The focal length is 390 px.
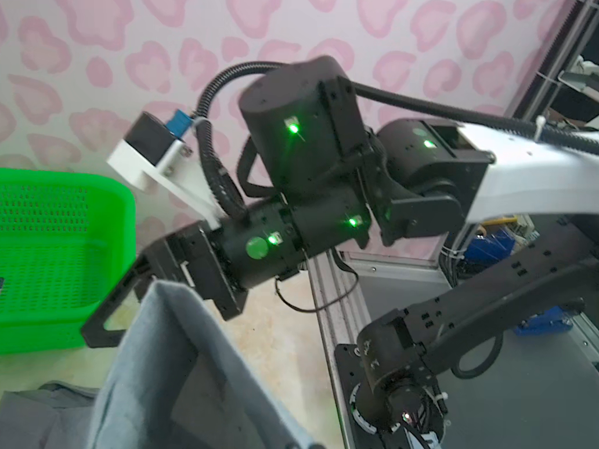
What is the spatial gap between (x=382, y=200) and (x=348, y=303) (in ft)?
1.360

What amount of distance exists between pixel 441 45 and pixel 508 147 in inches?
14.07

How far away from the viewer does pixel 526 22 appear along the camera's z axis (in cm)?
57.4

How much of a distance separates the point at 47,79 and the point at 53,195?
0.150m

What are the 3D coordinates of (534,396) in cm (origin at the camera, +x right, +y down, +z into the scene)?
(37.1, 25.5, 59.9)

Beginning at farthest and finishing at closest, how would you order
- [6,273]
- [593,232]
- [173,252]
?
[6,273]
[593,232]
[173,252]

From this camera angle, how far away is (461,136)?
29.4 cm

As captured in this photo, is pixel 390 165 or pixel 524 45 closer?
pixel 390 165

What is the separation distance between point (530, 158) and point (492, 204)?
38mm

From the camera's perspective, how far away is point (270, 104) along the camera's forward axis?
235mm

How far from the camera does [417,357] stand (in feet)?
1.292

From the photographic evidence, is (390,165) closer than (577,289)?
Yes

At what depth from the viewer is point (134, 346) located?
11.4cm

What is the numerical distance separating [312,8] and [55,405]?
53.7 centimetres

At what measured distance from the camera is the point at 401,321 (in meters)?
0.429

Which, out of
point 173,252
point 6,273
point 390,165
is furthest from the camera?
point 6,273

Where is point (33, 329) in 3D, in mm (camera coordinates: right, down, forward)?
(-286, 107, 417)

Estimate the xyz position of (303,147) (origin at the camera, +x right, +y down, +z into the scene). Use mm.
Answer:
(3, -44, 245)

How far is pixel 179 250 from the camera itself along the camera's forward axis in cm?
25.1

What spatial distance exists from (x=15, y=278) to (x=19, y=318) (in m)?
0.181

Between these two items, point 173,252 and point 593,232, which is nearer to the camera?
point 173,252

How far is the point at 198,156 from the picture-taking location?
11.48 inches

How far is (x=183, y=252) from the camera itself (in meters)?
0.252
